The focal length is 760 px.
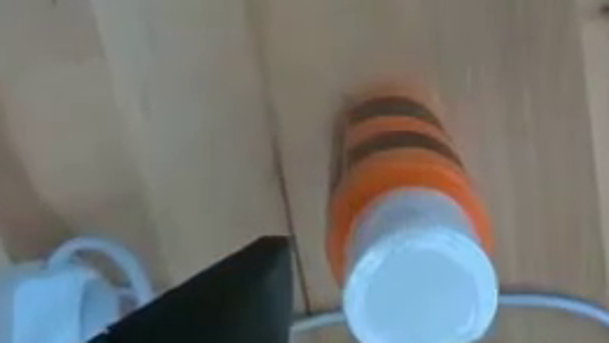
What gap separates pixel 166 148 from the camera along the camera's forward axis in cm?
22.6

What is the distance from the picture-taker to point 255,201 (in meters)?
0.229

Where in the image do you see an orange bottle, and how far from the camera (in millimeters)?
(407,218), 133 millimeters

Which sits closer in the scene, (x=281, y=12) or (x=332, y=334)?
(x=281, y=12)

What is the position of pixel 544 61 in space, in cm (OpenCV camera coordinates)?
(7.0, -3.2, 21.2)

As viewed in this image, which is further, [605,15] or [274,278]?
[605,15]

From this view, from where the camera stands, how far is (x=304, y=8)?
0.695ft

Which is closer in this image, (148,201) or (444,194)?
(444,194)

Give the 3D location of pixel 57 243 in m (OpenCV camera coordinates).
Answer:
(-0.071, 0.021, 0.236)

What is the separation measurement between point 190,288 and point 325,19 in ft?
0.443

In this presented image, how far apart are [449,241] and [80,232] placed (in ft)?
0.457

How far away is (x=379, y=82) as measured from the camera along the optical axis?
21.7cm

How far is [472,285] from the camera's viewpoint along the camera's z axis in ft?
0.420

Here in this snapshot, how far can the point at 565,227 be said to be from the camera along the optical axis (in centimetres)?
22.7

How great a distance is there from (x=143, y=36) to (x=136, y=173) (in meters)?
0.040

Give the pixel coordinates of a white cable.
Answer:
(50, 311)

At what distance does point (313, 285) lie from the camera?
0.236 m

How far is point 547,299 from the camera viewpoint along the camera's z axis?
23.1cm

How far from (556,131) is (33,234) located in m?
0.156
